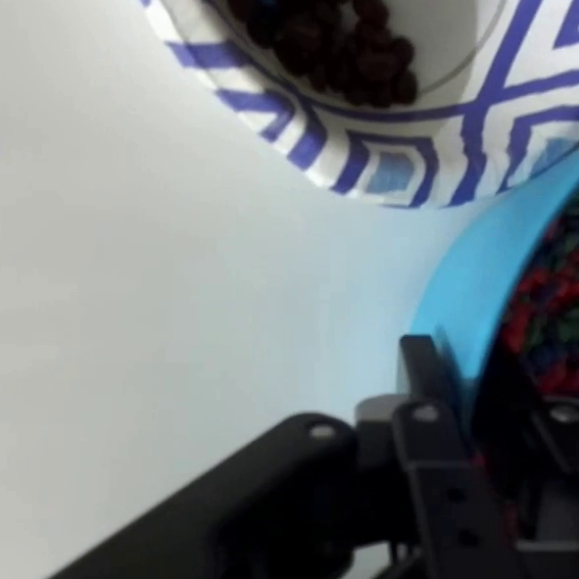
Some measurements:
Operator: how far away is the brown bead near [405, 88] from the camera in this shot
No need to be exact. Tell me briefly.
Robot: 19 cm from the camera.
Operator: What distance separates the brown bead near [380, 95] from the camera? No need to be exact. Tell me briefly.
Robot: Close to 19 cm.
